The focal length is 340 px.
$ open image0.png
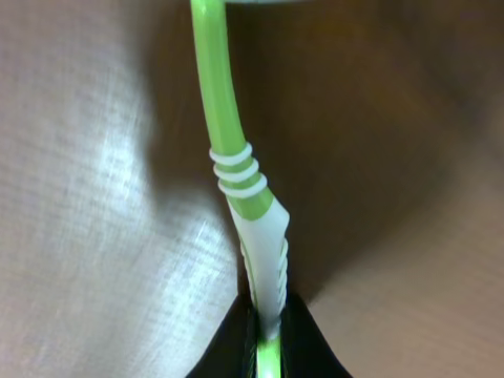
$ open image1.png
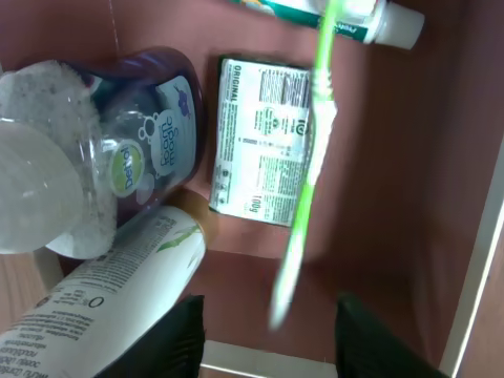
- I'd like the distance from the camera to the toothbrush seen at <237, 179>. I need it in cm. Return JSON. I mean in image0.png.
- {"value_cm": 7.0}
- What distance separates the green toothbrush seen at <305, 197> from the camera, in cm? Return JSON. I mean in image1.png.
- {"value_cm": 18.6}
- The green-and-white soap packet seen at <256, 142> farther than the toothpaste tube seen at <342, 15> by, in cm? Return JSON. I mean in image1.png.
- {"value_cm": 2.8}
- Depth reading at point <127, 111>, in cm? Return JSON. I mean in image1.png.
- {"value_cm": 13.4}
